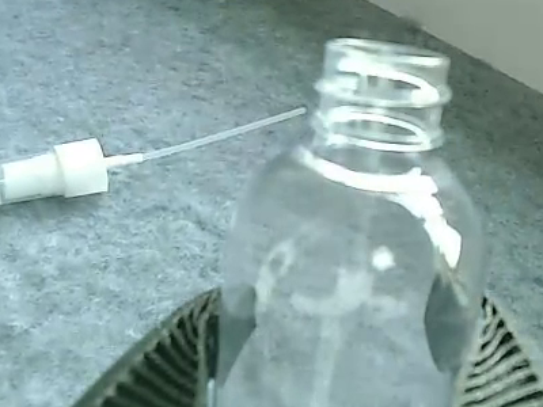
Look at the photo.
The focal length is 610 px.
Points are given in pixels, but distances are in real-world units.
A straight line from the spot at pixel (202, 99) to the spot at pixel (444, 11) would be 22.0 cm long.
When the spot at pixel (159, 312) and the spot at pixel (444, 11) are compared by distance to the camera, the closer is the spot at pixel (159, 312).
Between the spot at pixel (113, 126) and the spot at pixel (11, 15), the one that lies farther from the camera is the spot at pixel (11, 15).
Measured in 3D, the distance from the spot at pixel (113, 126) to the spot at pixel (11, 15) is 11.6 cm.
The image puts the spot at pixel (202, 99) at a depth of 33.8 cm.
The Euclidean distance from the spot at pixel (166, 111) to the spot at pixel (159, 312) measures 12.7 cm.
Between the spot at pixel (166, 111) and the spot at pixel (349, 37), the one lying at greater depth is the spot at pixel (349, 37).
